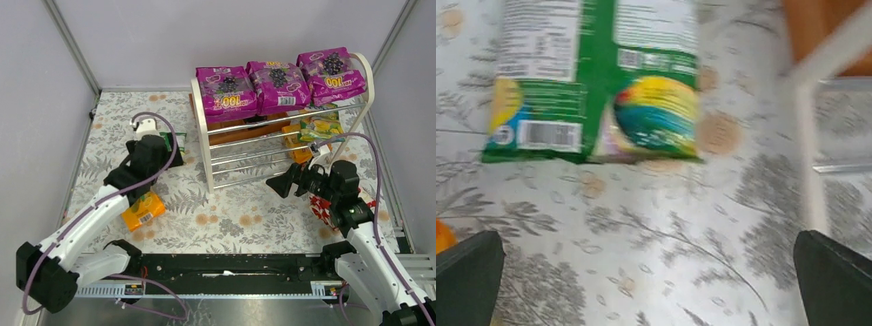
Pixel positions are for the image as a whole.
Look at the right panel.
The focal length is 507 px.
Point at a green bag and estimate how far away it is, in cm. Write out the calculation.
Pixel: (594, 61)
Edge pixels: (500, 41), (698, 51)
Span in the image = sqrt((698 - 500)^2 + (51 - 41)^2) = 198 px
Physical span: about 12.3 cm
Depth = focal length * physical span / span in the image = 507 * 12.3 / 198 = 31.5 cm
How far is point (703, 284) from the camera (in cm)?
32.3
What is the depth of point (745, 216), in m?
0.34
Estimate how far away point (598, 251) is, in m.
0.32
